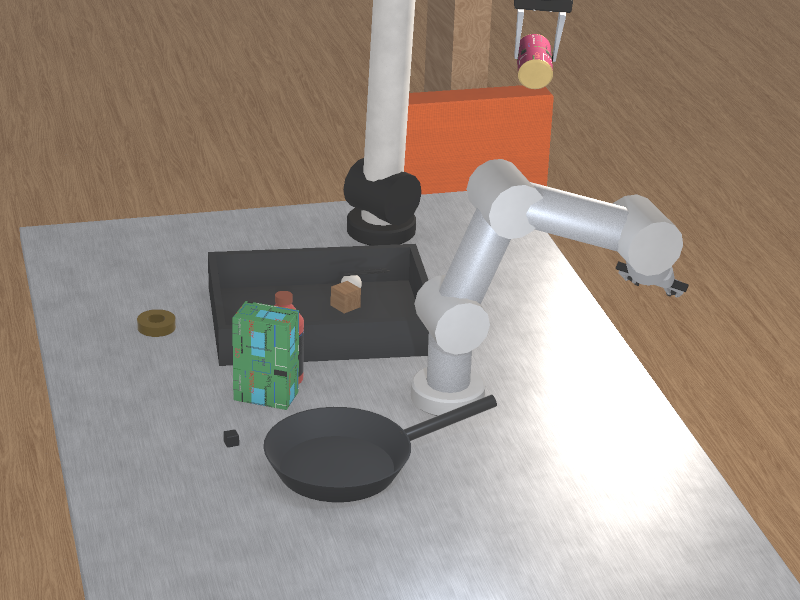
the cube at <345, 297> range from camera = 11.6 ft
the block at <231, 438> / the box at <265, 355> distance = 0.5 ft
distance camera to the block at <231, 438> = 10.3 ft
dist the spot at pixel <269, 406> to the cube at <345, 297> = 1.2 ft
